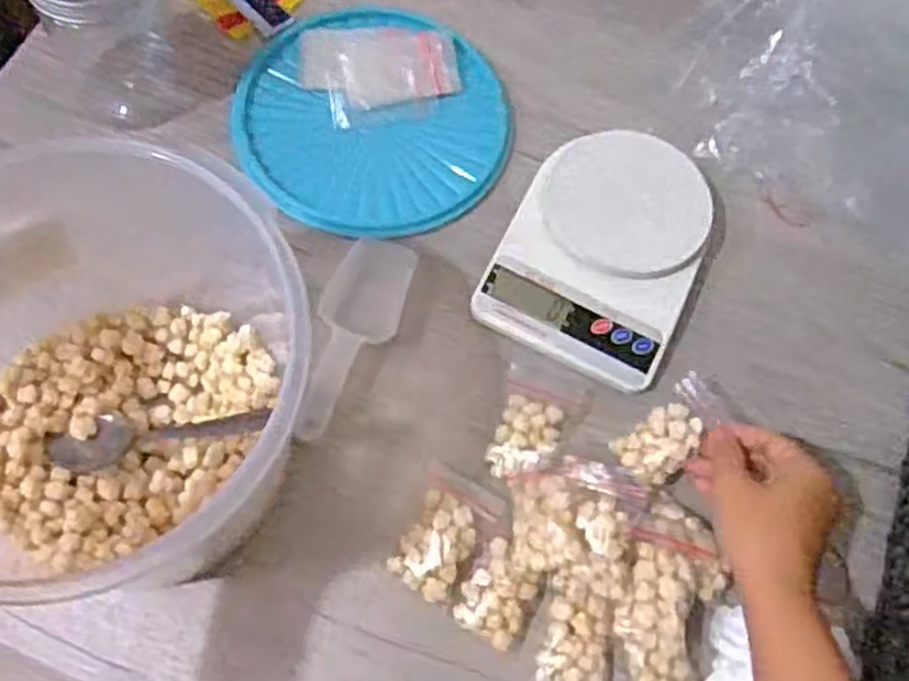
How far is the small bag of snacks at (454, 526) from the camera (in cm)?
49.0
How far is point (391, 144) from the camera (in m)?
0.61
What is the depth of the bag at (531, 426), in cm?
51.4
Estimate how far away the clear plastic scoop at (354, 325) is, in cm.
52.6
